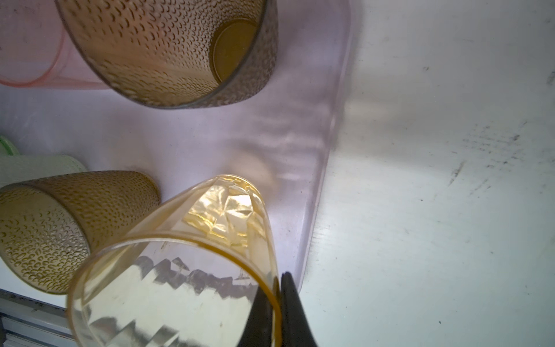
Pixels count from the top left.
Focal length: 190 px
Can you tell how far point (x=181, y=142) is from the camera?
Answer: Depth: 17.5 cm.
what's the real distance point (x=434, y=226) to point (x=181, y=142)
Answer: That's roughly 23.2 cm.
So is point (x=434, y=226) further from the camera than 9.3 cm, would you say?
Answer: yep
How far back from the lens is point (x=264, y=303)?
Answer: The camera is 7.3 cm from point (x=264, y=303).
